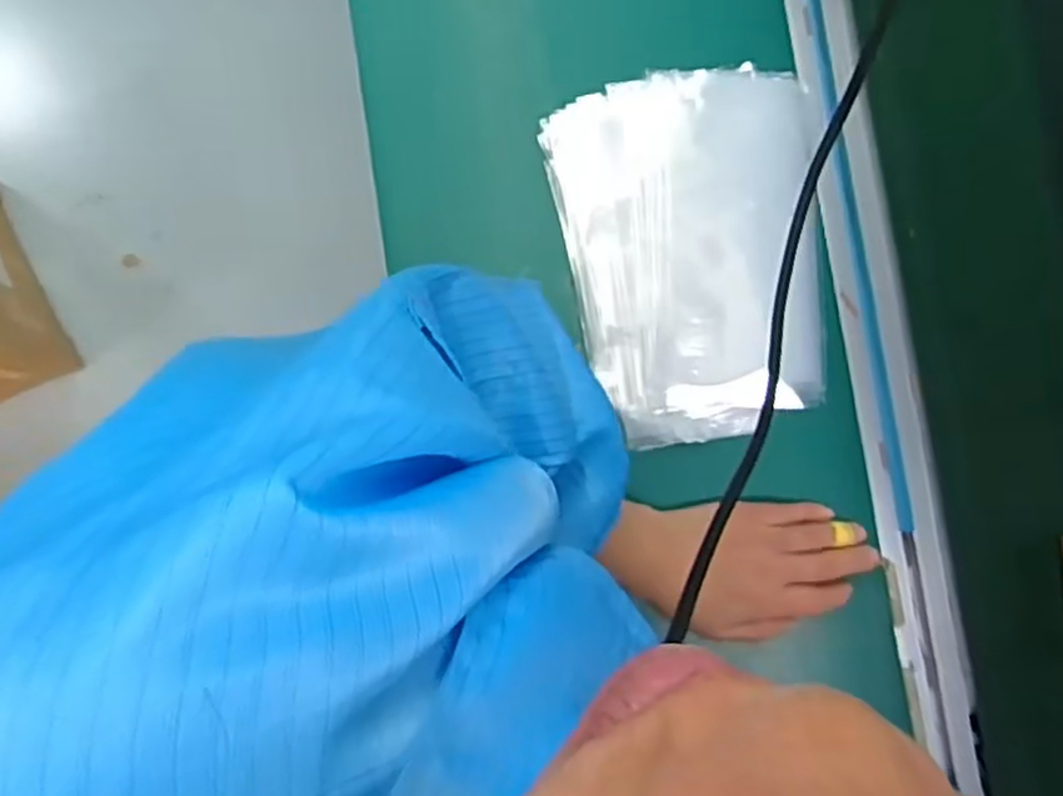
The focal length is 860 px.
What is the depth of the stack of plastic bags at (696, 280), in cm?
58.7
